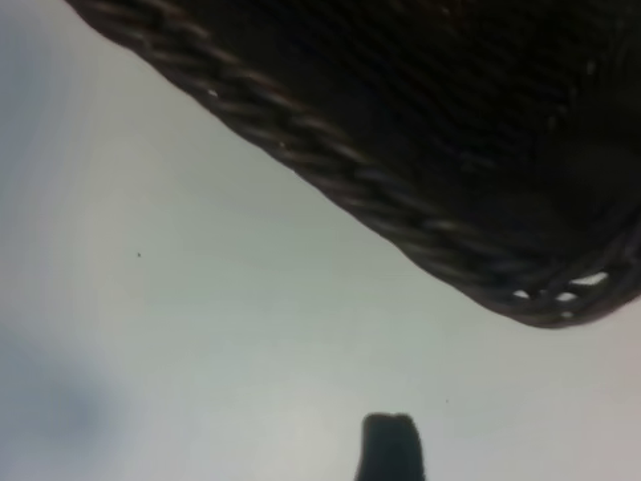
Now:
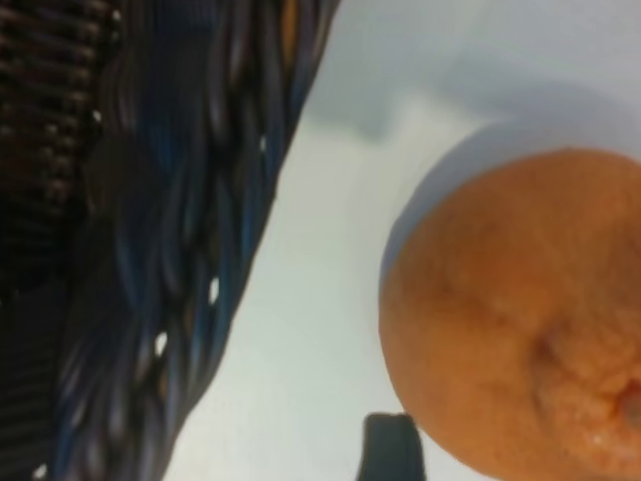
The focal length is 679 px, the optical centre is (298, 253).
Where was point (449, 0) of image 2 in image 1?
out of view
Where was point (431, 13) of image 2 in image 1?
out of view
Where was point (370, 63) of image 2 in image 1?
out of view
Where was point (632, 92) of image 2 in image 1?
out of view
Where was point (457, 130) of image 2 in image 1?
out of view
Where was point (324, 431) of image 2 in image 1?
[622, 376]
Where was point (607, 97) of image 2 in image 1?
out of view
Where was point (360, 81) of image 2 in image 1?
out of view
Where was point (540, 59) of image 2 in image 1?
out of view
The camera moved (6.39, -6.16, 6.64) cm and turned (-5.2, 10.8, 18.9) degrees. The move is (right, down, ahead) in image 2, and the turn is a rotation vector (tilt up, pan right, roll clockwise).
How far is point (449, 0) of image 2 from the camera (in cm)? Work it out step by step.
In image 1: out of view, so can't triangulate
Depth ≈ 16.9 cm
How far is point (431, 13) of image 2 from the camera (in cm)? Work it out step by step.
In image 1: out of view, so can't triangulate
Depth ≈ 17.0 cm
